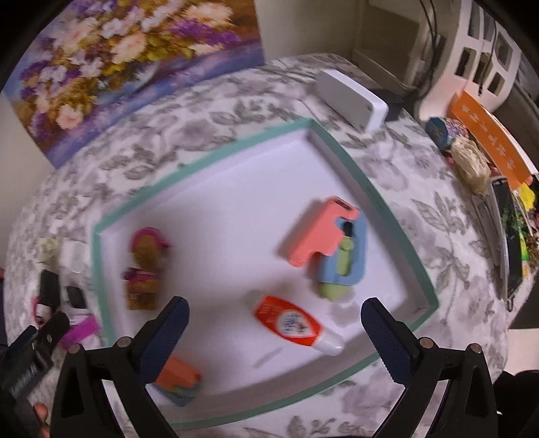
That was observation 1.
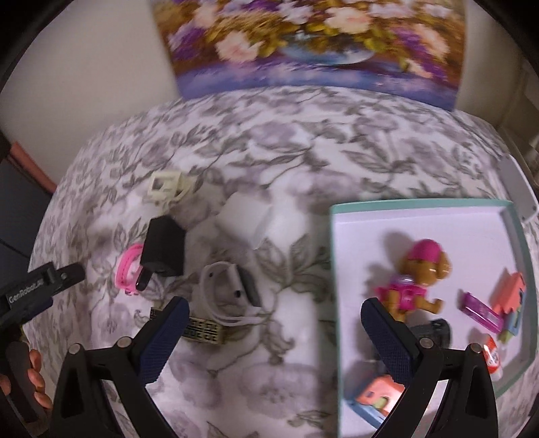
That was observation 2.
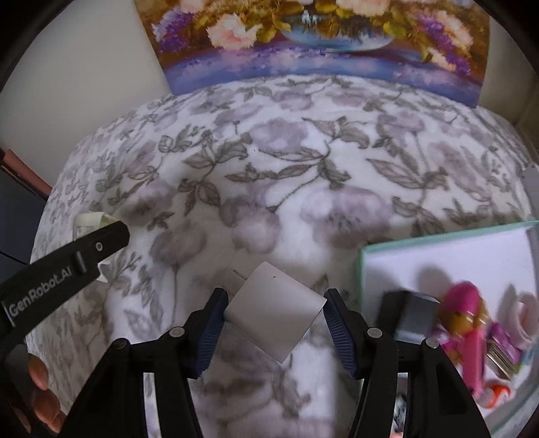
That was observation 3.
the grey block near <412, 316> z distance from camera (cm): 9.1
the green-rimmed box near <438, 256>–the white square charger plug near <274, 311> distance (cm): 14.2
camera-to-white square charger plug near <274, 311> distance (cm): 9.8
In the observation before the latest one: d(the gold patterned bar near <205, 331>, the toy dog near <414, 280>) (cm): 17.4
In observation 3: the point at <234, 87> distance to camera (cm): 26.5
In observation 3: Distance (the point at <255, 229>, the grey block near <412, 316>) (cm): 13.4
